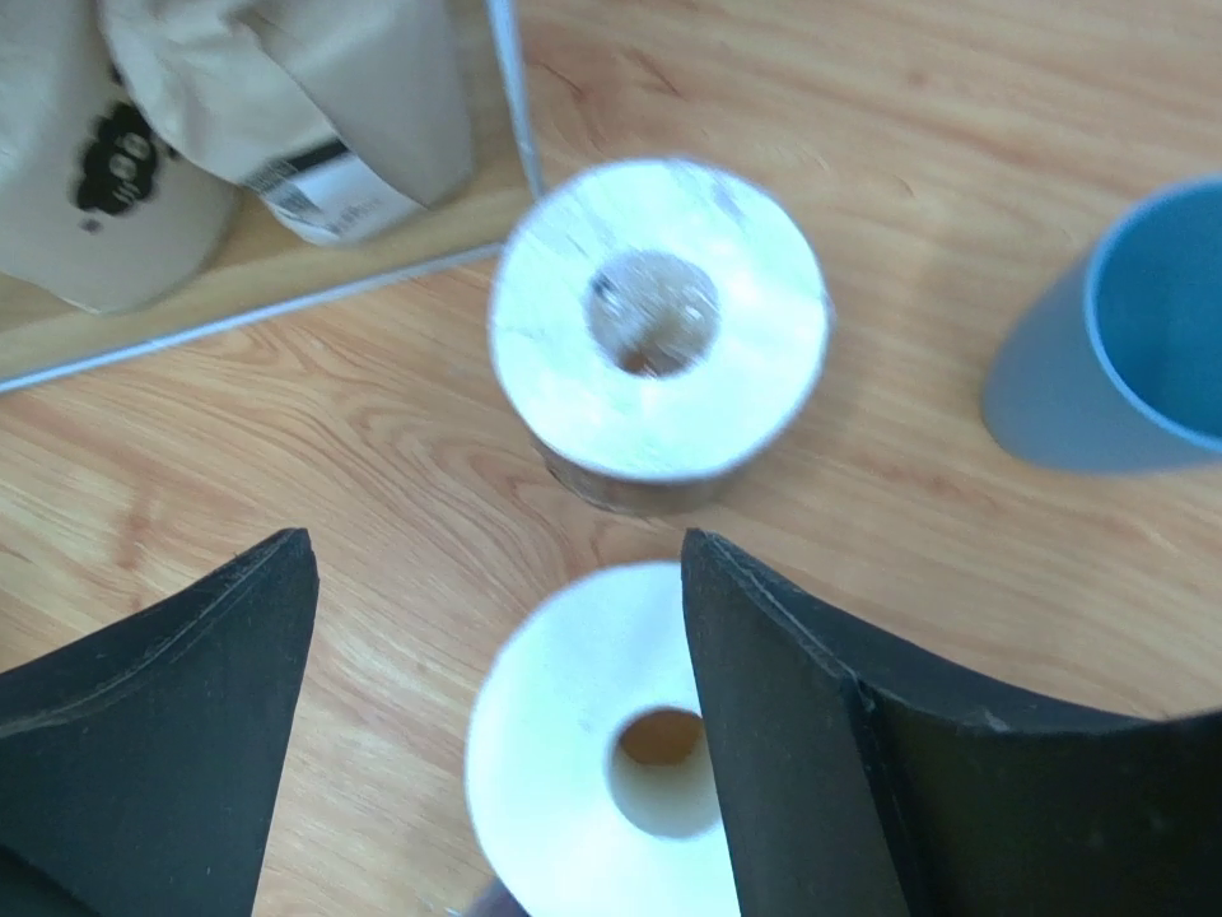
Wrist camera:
which is deeper the dark-wrapped roll at (660, 334) or the blue cup
The blue cup.
Any idea how wide the dark-wrapped roll at (660, 334) is?
101 mm.
How distant is the blue cup at (1186, 326) from the plain white roll at (595, 745)?
246 mm.
In this picture, how far from the camera is the plain white roll at (595, 745)?
224 mm.
